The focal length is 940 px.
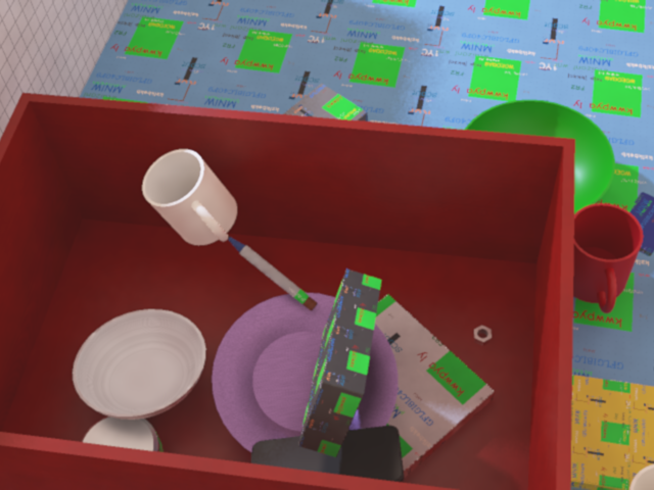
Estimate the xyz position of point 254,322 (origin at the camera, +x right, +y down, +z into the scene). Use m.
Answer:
(-0.080, 0.086, 1.040)

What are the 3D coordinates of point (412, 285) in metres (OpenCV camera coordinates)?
(0.103, 0.049, 1.123)

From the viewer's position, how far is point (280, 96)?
4.327 ft

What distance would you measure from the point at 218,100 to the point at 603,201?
0.54m

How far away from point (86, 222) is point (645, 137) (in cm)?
74.3

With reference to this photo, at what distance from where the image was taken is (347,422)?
858 millimetres

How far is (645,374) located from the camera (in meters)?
1.04

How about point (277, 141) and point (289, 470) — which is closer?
point (289, 470)

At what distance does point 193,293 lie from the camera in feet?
3.72

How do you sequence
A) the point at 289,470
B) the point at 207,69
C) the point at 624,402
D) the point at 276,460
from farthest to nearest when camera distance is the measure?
the point at 207,69 → the point at 624,402 → the point at 276,460 → the point at 289,470

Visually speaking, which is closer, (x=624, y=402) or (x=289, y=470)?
(x=289, y=470)

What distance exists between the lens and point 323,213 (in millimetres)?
1116

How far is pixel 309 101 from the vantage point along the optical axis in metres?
1.15

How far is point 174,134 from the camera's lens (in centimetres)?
103.9

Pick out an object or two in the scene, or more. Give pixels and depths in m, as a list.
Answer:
- box [341, 364]: 0.858 m
- bowl [139, 363]: 1.064 m
- mug [604, 241]: 1.123 m
- marker [274, 275]: 1.040 m

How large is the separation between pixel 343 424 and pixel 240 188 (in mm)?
354

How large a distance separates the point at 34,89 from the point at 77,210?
0.17 meters

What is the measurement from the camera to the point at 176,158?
102.6 centimetres
